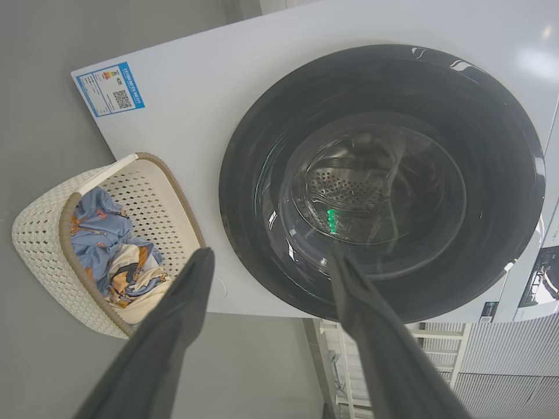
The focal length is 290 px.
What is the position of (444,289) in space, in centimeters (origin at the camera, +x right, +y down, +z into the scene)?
(27.7, 13.5, 49.2)

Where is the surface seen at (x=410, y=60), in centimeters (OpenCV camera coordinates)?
(14.6, -16.7, 31.9)

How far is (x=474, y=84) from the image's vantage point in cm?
32.3

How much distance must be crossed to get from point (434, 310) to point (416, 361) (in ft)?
1.70

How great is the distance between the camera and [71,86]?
18.16 inches

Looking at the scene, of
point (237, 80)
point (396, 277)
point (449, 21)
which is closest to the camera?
point (449, 21)

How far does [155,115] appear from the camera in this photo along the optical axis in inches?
17.81

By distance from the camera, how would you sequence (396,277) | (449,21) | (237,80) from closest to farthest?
(449,21)
(237,80)
(396,277)

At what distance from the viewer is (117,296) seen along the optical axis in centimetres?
45.4

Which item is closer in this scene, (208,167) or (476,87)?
(476,87)

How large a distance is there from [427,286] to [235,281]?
380 mm

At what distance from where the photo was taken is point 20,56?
38.6cm

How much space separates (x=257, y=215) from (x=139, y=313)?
25.3 centimetres

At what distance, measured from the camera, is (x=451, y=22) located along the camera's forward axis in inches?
12.26

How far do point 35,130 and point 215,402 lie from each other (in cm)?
81.1

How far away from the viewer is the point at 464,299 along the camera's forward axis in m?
0.48

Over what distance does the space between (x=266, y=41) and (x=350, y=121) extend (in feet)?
0.49

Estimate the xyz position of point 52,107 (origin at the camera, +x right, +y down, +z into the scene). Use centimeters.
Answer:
(-34.9, -15.6, 43.0)

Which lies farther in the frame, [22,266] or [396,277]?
[396,277]

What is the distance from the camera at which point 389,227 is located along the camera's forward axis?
1.751ft

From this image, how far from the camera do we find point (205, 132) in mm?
452

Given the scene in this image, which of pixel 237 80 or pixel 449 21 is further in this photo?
pixel 237 80

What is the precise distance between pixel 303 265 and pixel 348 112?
11.37 inches
